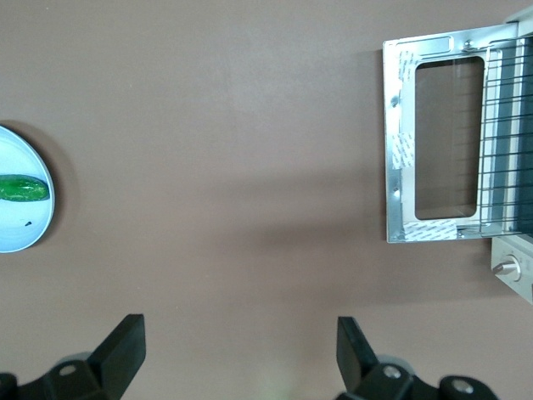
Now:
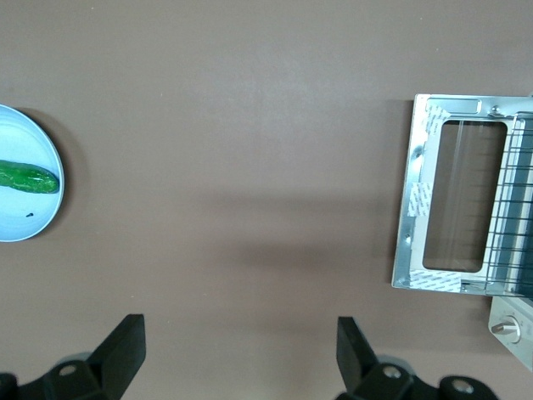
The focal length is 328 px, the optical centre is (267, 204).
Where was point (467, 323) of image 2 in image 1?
[470, 269]
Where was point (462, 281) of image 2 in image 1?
[458, 227]
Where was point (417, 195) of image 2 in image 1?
[399, 147]
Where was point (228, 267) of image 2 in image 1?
[225, 246]
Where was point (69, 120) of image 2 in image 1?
[46, 125]
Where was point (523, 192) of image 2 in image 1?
[509, 126]
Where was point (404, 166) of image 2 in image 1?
[382, 119]
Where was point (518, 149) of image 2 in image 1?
[498, 81]
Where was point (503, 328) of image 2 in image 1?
[503, 267]
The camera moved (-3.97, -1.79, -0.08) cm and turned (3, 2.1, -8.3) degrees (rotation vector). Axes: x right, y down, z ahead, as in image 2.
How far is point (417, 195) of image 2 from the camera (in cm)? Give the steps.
In image 1: (399, 147)
Lens distortion: small
Without the rotation = (399, 147) rotated by (-3, -2.1, 8.3) degrees = (390, 183)
Disparity in x = 390 - 417 = -27 px
Pixels from centre = 390 - 267 = 123 px
Depth = (focal length * move right - pixels from centre * move ahead) / disparity = (328 * (-3.97) - 123 * (-0.08)) / (-27) = (-1302.16 - (-9.84)) / (-27) = -1292.32 / (-27) = 47.9 cm
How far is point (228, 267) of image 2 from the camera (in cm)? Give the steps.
In image 1: (225, 246)
Lens distortion: small
Without the rotation = (225, 246) rotated by (-3, -2.1, 8.3) degrees = (205, 256)
Disparity in x = 205 - 228 = -23 px
Pixels from centre = 205 - 267 = -62 px
Depth = (focal length * move right - pixels from centre * move ahead) / disparity = (328 * (-3.97) - (-62) * (-0.08)) / (-23) = (-1302.16 - 4.96) / (-23) = -1307.12 / (-23) = 56.8 cm
